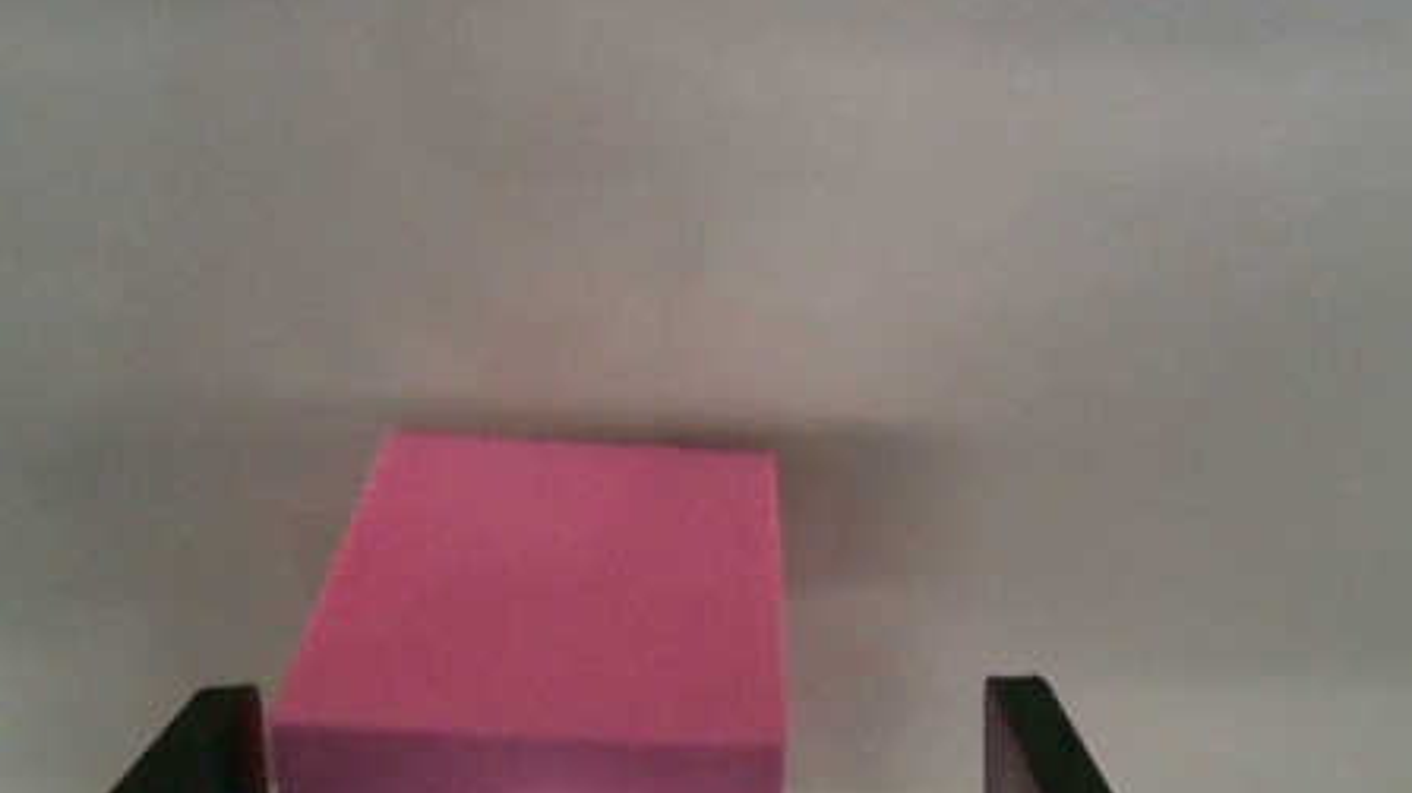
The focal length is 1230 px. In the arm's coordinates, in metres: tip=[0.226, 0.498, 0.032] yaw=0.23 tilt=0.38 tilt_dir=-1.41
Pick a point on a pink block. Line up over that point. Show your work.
Pink block: pixel (525, 728)
Where the gripper would land: (631, 696)
Offset right in the image ≈ -0.009 m
Offset up in the image ≈ 0.023 m, after correcting for the viewing angle (in raw pixels, the point is below the landing spot)
Image right, in the arm's axes = (cos(yaw), sin(yaw)) = (cos(0.23), sin(0.23)) = (0.974, 0.228)
Image up, in the arm's axes = (-sin(yaw), cos(yaw)) = (-0.228, 0.974)
Move = offset right × image right + offset up × image up = -0.009 × (0.974, 0.228) + 0.023 × (-0.228, 0.974) = (-0.014, 0.020) m
Goal = tip + move = (0.226, 0.498) + (-0.014, 0.020) = (0.212, 0.518) m
Length of the move = √((-0.014)² + 0.020²) = 0.024 m
Lined up to begin with (within 0.02 m)? 0.024 ≥ 0.02, so no
